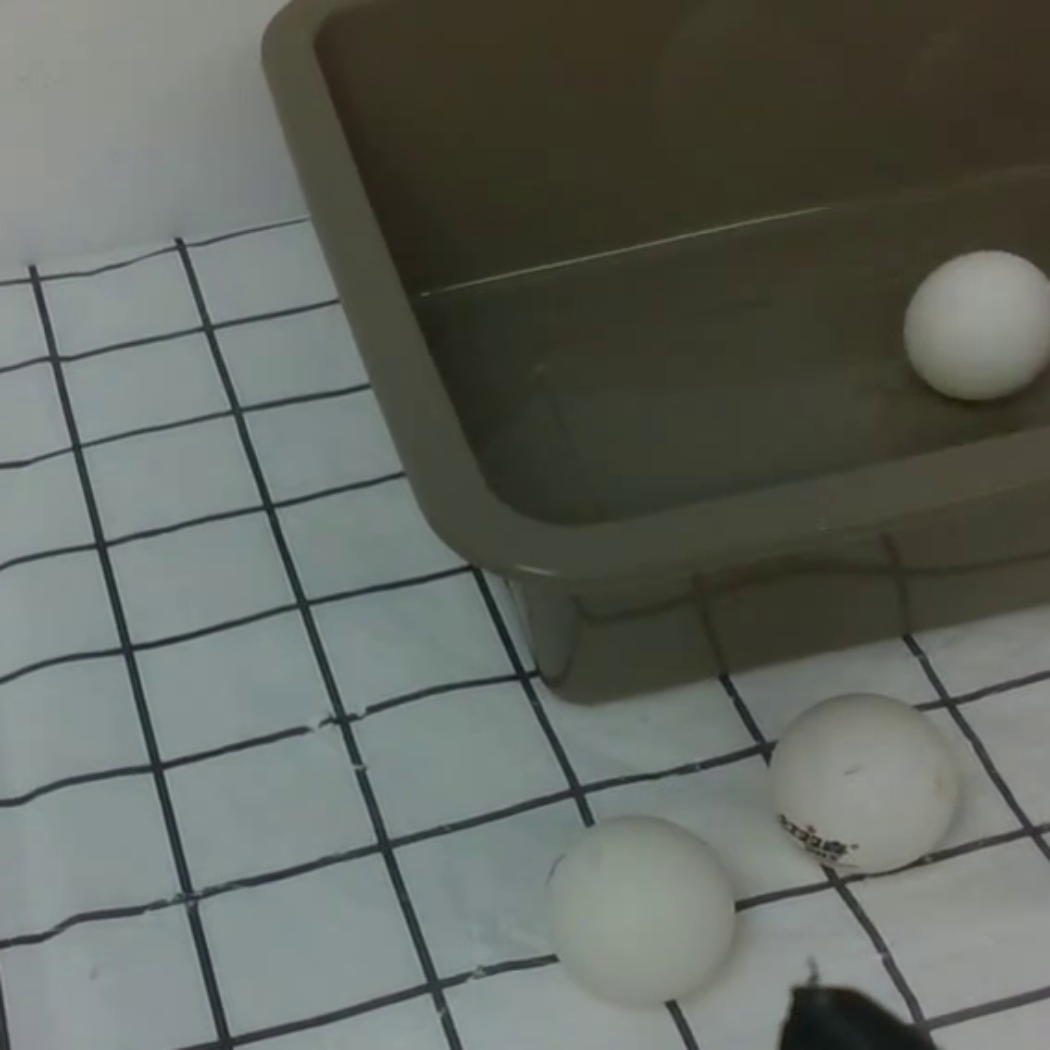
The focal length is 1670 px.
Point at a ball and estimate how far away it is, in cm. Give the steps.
Position in the image: (986, 312)
Edges: (983, 252), (983, 400)
Apparent size = 400 − 252 = 148 px
Real size ≈ 3.9 cm
Distance from the camera = focal length × real size ÷ apparent size = 1670 × 3.9 ÷ 148 = 44.0 cm
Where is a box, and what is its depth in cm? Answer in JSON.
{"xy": [649, 191], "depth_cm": 51.7}
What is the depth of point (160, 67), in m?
0.506
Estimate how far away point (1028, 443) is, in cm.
34.4
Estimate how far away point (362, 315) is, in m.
0.384
